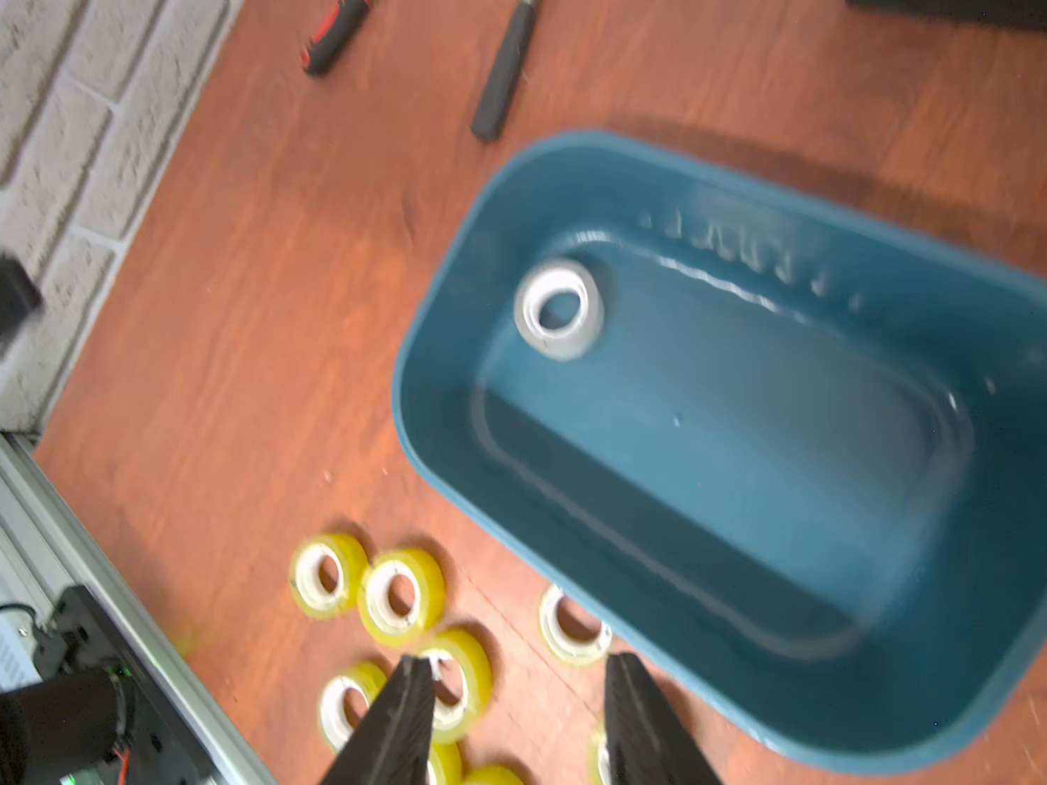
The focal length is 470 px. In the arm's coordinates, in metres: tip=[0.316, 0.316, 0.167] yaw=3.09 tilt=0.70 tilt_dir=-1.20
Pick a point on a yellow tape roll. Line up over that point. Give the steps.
Yellow tape roll: pixel (396, 631)
Where the gripper would land: (611, 600)
Error right in the image ≈ -0.129 m
Error up in the image ≈ -0.033 m
Image right, in the arm's axes = (cos(yaw), sin(yaw)) = (cos(3.09), sin(3.09)) = (-0.999, 0.052)
Image up, in the arm's axes = (-sin(yaw), cos(yaw)) = (-0.052, -0.999)
Move = error right * image right + error up * image up = -0.129 * (-0.999, 0.052) + (-0.033) * (-0.052, -0.999) = (0.131, 0.026) m
New position = tip + move = (0.316, 0.316) + (0.131, 0.026) = (0.447, 0.342) m
Length of the move = sqrt(0.131^2 + 0.026^2) = 0.134 m
Already lined up (within 0.02 m)? 0.134 >= 0.02, so no
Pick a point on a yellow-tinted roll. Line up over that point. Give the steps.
Yellow-tinted roll: pixel (456, 646)
Where the gripper would land: (611, 600)
Error right in the image ≈ -0.091 m
Error up in the image ≈ -0.037 m
Image right, in the arm's axes = (cos(yaw), sin(yaw)) = (cos(3.09), sin(3.09)) = (-0.999, 0.052)
Image up, in the arm's axes = (-sin(yaw), cos(yaw)) = (-0.052, -0.999)
Move = error right * image right + error up * image up = -0.091 * (-0.999, 0.052) + (-0.037) * (-0.052, -0.999) = (0.093, 0.032) m
New position = tip + move = (0.316, 0.316) + (0.093, 0.032) = (0.409, 0.348) m
Length of the move = sqrt(0.093^2 + 0.032^2) = 0.098 m
Already lined up (within 0.02 m)? 0.098 >= 0.02, so no
